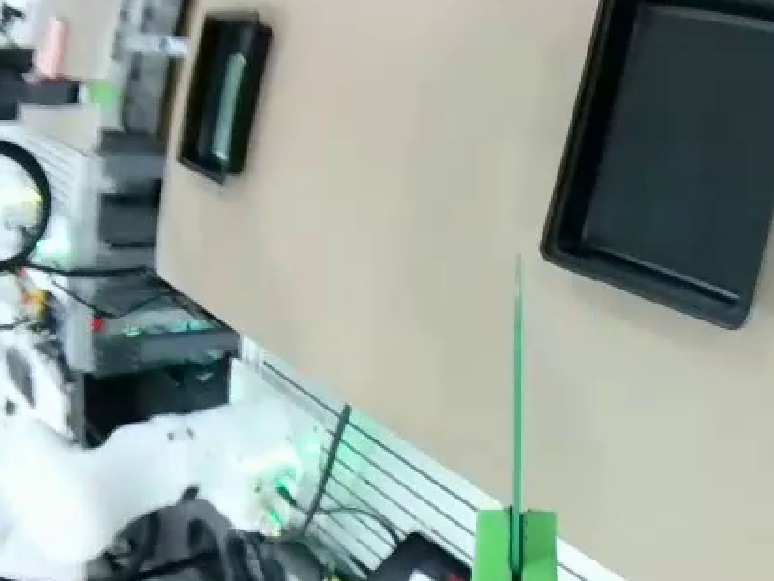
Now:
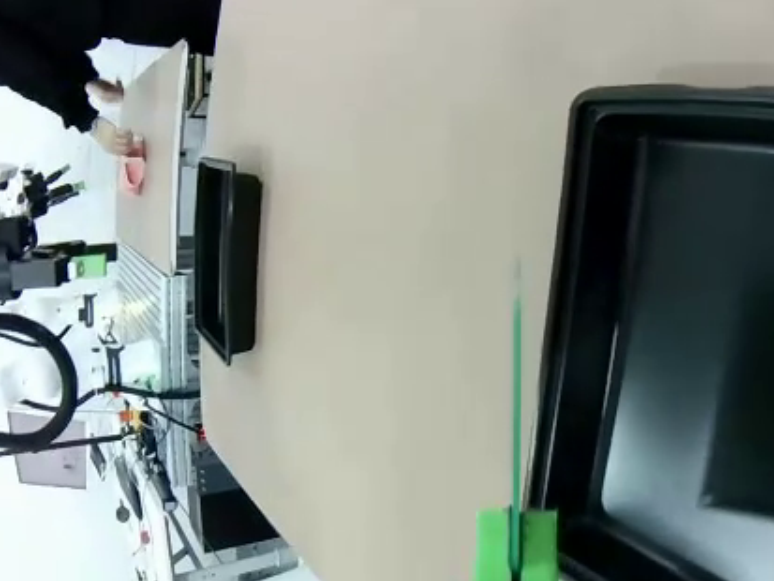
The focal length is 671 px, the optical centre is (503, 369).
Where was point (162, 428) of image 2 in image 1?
[65, 308]
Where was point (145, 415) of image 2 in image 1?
[49, 294]
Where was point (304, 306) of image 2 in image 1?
[314, 131]
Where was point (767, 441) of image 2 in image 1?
[709, 182]
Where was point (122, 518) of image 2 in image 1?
[10, 411]
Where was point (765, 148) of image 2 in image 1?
[717, 19]
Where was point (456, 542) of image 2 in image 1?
[458, 293]
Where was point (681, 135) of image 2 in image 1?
[665, 8]
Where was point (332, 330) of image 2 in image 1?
[345, 146]
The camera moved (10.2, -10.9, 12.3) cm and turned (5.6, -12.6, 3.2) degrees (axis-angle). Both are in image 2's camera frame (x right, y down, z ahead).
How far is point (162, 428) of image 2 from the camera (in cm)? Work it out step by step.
Same point in image 1: (65, 308)
Lens distortion: too large to triangulate
Depth by eye ≈ 168.5 cm
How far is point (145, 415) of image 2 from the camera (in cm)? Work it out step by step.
Same point in image 1: (49, 294)
Lens distortion: too large to triangulate
Depth by eye ≈ 173.7 cm
